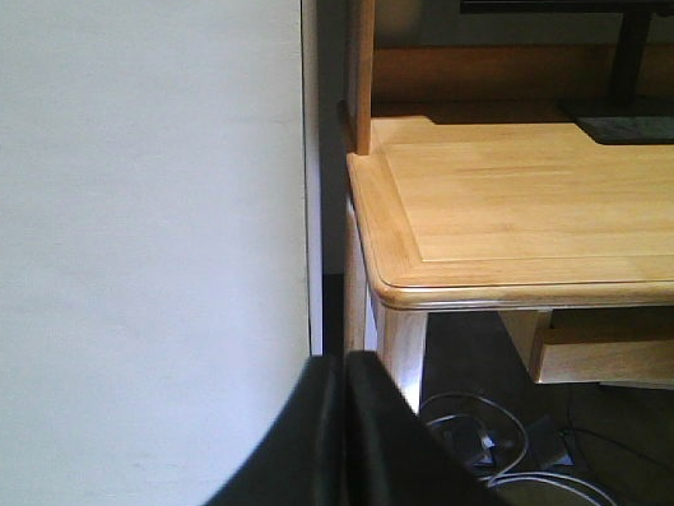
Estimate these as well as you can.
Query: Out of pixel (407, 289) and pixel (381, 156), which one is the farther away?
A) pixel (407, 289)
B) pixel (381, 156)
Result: B) pixel (381, 156)
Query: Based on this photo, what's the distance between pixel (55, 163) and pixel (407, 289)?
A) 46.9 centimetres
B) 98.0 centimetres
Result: A) 46.9 centimetres
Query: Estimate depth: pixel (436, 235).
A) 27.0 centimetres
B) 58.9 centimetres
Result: B) 58.9 centimetres
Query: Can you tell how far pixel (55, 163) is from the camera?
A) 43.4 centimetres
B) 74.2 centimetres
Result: B) 74.2 centimetres
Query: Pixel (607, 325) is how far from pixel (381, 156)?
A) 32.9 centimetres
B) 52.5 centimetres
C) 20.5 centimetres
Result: A) 32.9 centimetres
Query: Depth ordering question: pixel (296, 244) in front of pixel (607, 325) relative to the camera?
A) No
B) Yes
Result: A) No
